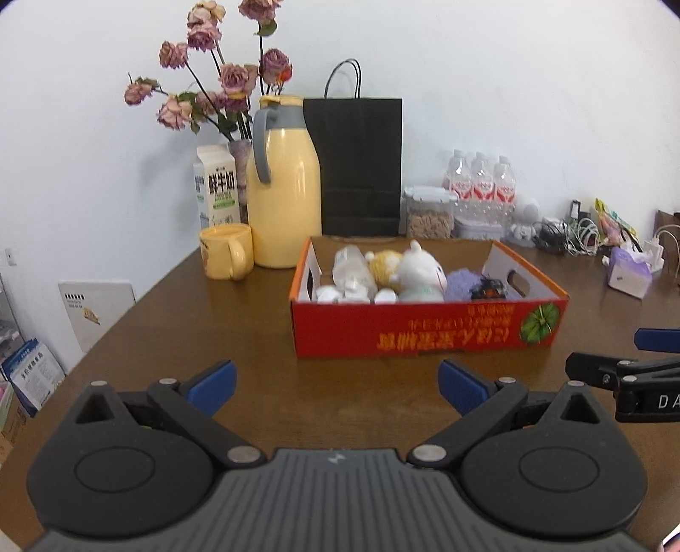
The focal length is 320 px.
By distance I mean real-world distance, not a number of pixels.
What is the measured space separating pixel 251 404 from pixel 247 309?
18.7cm

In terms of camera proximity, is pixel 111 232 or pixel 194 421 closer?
pixel 194 421

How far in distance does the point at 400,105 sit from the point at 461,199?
27.5cm

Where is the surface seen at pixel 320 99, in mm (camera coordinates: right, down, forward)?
(-36, -390, 590)

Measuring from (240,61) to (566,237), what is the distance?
983mm

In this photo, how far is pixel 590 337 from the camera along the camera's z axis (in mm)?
345

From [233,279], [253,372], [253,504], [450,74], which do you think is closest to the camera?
[253,504]

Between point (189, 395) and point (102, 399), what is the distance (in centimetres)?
3.1

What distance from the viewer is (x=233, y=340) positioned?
368mm

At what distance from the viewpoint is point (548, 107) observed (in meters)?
0.635

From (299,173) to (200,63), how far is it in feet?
1.628

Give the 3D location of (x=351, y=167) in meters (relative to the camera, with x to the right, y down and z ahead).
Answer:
(0.028, -0.245, 0.640)

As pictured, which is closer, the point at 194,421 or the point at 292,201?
the point at 194,421

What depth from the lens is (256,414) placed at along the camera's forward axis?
0.856ft

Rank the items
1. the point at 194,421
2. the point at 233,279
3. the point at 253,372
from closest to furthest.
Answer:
the point at 194,421 < the point at 253,372 < the point at 233,279

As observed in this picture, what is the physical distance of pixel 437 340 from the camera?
32.6 centimetres

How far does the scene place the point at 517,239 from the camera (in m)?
0.750

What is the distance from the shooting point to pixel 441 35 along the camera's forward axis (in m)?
0.584

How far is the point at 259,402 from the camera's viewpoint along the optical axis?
0.275 metres

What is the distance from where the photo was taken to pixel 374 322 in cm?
31.4

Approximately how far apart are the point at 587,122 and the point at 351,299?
3.004ft

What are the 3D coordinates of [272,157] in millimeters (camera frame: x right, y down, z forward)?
(-109, -211, 495)
